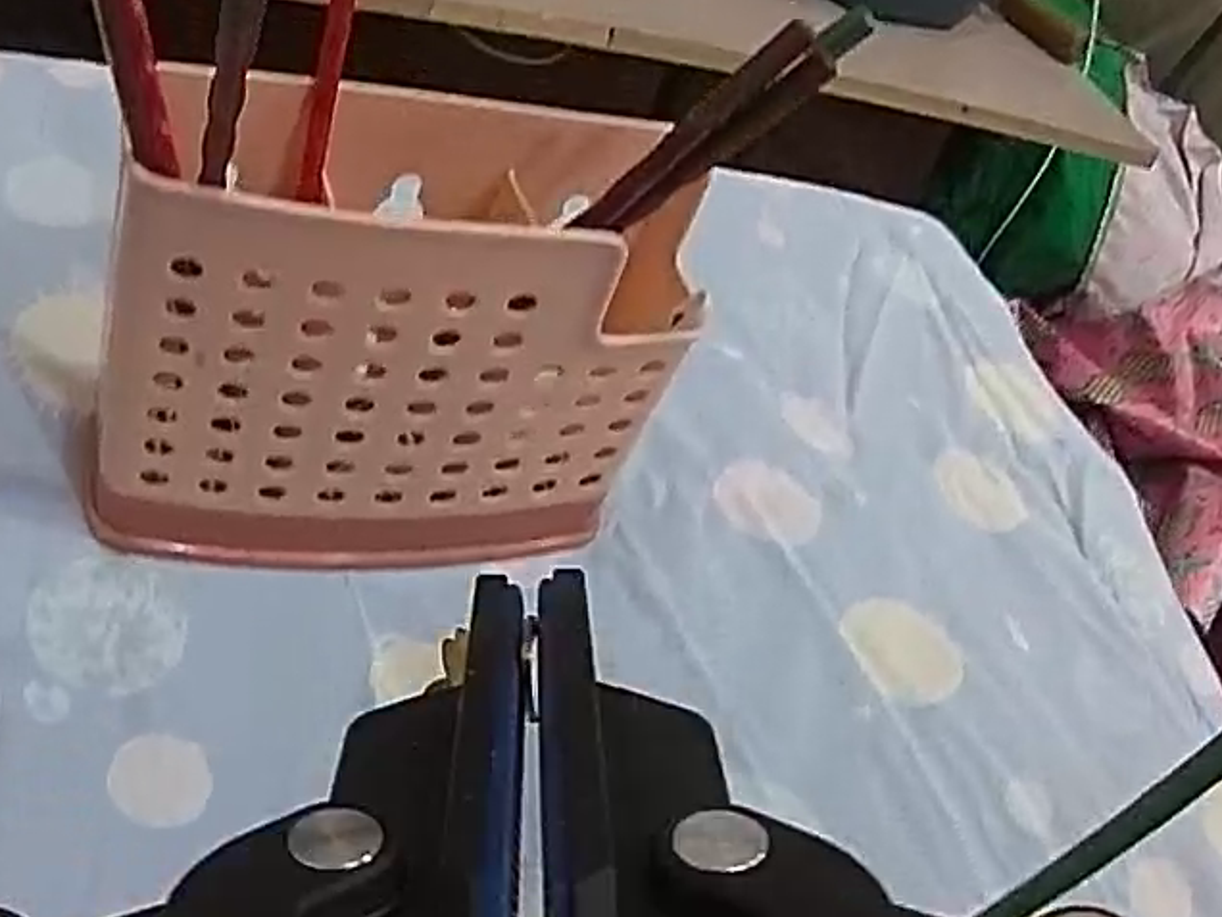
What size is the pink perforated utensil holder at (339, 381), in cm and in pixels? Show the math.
Real size ~ 15.8 cm
Opposite edges: (375, 566), (428, 92)
Apparent size = sqrt((428 - 375)**2 + (566 - 92)**2) = 477 px
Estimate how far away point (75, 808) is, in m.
0.290
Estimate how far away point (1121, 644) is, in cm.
46.1
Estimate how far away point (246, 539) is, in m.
0.371
